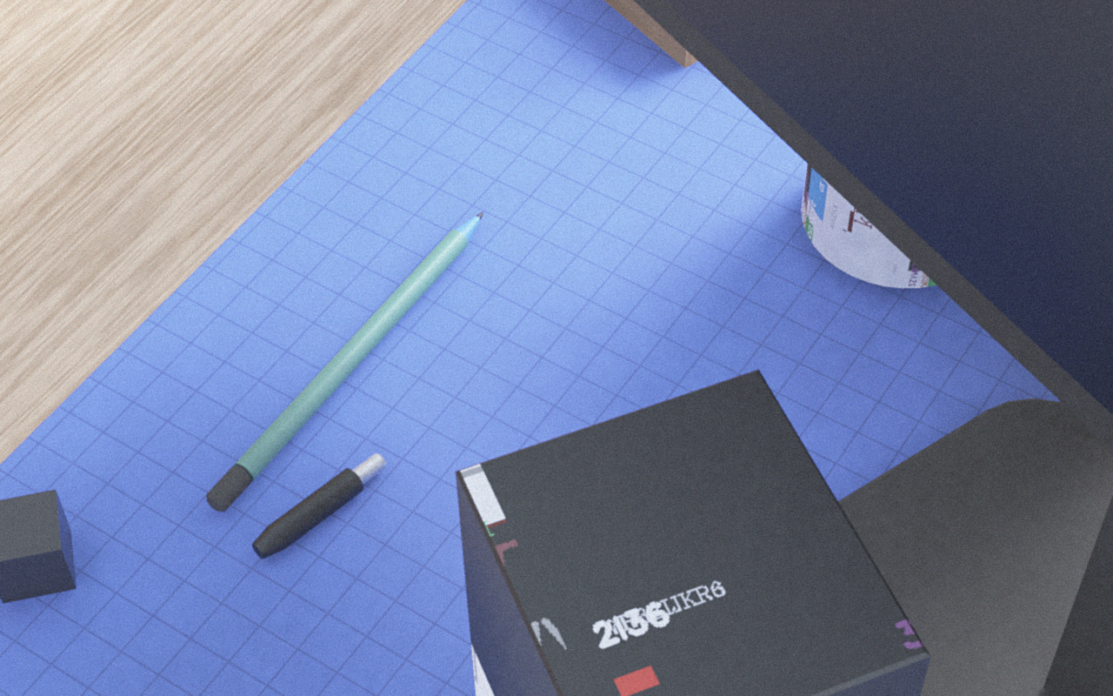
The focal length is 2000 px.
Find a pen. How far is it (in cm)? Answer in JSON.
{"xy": [339, 368], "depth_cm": 63.6}
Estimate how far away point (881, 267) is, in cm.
65.0
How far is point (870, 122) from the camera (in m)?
0.480
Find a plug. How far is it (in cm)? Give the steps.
Location: (316, 507)
Endpoints: (256, 552), (383, 458)
Apparent size = sqrt((383 - 256)^2 + (552 - 458)^2) = 158 px
Physical size: about 4.9 cm
Depth = focal length * physical size / apparent size = 2000 * 4.9 / 158 = 62.0 cm
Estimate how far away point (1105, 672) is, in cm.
52.6
